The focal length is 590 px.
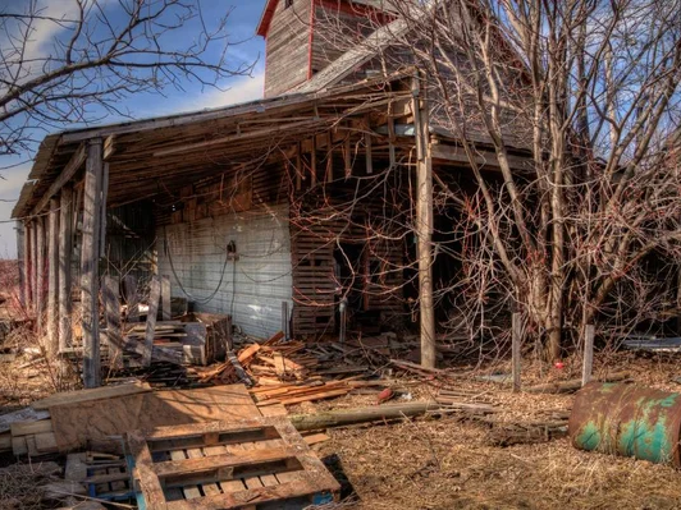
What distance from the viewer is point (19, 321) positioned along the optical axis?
1419cm

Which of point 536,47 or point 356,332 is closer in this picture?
point 536,47

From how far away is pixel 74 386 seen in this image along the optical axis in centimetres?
852

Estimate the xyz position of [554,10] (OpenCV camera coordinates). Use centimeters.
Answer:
(340, -387, 922)

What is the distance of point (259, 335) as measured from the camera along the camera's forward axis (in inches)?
560

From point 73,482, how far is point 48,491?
0.78 ft

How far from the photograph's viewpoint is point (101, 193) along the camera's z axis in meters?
8.35

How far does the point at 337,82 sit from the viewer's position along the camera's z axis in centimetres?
1227

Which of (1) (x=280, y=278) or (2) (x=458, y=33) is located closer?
(2) (x=458, y=33)

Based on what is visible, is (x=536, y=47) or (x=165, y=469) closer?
(x=165, y=469)

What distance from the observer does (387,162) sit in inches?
558

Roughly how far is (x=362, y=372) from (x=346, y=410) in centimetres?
266

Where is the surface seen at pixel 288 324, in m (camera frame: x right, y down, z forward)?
(-1.14, 1.52, 12.94)

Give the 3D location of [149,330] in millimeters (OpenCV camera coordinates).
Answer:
(-2987, 1179, 9209)

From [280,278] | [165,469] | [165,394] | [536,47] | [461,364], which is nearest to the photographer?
[165,469]

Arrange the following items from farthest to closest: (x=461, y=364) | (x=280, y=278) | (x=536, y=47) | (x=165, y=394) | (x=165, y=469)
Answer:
(x=280, y=278) > (x=461, y=364) > (x=536, y=47) > (x=165, y=394) > (x=165, y=469)

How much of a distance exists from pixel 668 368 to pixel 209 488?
28.7 ft

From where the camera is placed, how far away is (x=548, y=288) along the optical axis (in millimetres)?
10087

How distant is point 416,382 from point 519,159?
5.95m

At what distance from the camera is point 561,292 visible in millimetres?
9827

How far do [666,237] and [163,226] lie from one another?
16.2 meters

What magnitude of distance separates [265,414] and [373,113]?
578 centimetres

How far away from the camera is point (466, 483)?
565cm
